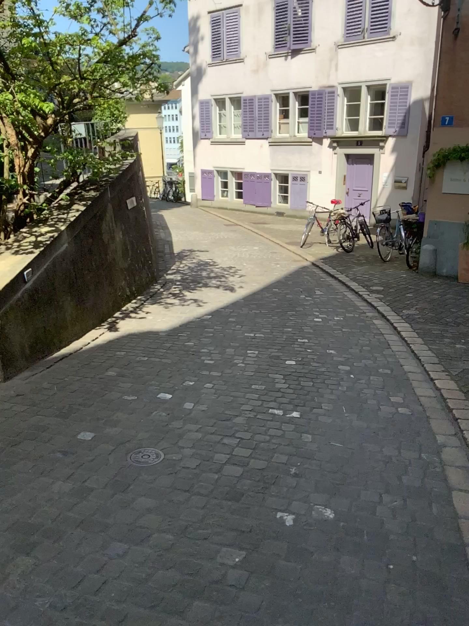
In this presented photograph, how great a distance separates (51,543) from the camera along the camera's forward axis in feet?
6.67

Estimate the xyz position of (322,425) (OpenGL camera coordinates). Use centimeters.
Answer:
(54, -71, -322)

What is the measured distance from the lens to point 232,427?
3.12 metres

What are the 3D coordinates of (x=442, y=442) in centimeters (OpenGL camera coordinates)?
(121, -77, -304)

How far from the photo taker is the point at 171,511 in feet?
7.42

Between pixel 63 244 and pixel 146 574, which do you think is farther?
pixel 63 244

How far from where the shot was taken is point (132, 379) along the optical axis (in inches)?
151

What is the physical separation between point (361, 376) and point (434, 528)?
1959mm

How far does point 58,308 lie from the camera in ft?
14.7

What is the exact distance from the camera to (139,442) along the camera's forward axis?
2867 millimetres

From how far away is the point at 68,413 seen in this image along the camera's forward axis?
3197mm

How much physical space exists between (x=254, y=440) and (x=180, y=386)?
0.95 meters

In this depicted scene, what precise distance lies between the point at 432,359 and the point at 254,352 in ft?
5.19

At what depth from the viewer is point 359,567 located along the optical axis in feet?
6.45

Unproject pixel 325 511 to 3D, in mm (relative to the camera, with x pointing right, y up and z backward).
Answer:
(399, -891, -2314)

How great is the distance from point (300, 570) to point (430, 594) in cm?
46

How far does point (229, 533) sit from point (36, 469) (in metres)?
1.05

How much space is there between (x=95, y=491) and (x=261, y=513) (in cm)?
77

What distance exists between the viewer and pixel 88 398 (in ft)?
11.3
